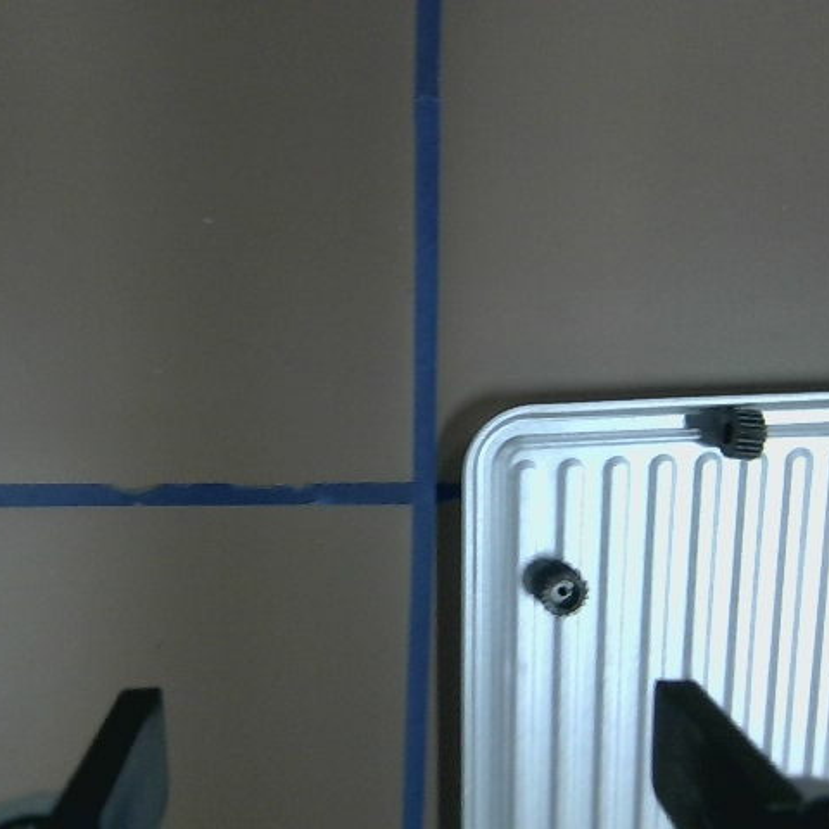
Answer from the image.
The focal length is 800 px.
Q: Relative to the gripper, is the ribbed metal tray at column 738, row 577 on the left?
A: no
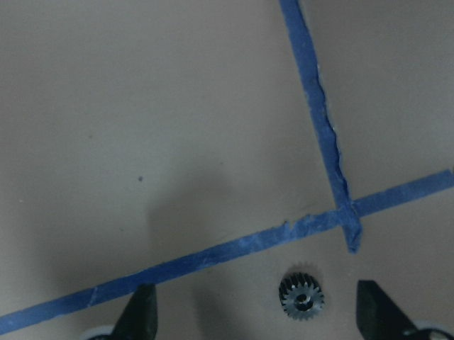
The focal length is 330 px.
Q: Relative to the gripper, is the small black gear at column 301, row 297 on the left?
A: no
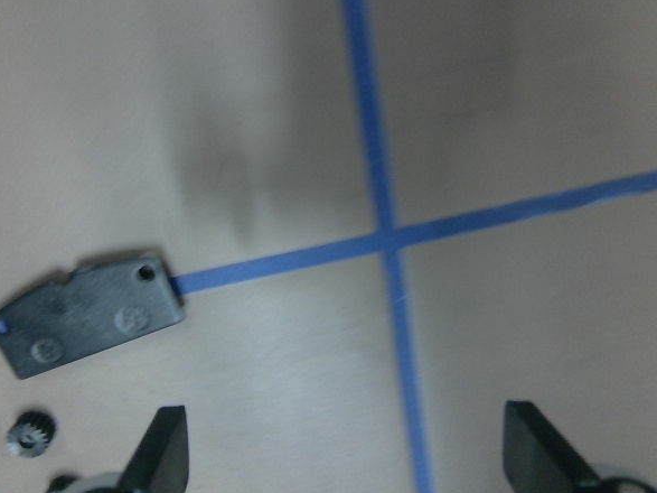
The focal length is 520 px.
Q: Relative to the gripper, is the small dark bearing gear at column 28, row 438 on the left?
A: yes
